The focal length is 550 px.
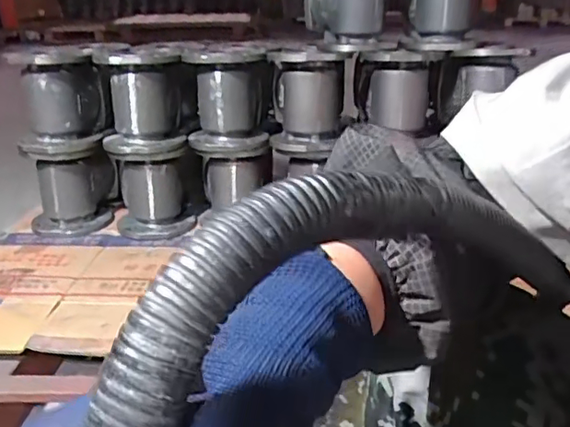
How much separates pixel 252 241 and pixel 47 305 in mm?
950

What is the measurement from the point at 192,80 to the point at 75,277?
20.09 inches

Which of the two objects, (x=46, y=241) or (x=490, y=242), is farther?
(x=46, y=241)

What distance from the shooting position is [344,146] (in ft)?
0.90

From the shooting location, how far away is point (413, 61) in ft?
3.61

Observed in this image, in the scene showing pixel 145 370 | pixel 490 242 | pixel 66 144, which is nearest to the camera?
pixel 145 370

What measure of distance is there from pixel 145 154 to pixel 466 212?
1009mm

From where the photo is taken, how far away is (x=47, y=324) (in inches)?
36.30

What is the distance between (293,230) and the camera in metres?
0.14

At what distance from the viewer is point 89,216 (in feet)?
4.17

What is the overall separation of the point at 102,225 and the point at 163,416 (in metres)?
1.23

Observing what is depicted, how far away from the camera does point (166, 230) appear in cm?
125.3

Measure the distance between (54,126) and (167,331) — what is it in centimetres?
113.6

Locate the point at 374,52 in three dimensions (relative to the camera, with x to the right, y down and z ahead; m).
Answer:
(0.186, -0.335, 1.144)

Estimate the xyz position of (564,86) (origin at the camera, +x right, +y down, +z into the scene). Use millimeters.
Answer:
(140, -64, 275)

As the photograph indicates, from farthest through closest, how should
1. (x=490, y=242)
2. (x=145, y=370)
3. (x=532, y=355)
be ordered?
(x=532, y=355)
(x=490, y=242)
(x=145, y=370)

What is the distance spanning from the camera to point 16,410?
0.81 meters

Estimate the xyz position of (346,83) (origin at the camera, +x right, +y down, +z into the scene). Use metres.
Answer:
(0.140, -0.295, 1.241)

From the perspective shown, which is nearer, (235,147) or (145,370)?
(145,370)

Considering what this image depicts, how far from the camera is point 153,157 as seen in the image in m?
1.16

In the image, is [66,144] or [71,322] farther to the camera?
[66,144]

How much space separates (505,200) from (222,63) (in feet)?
3.00

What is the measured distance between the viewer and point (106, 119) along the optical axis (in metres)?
1.21
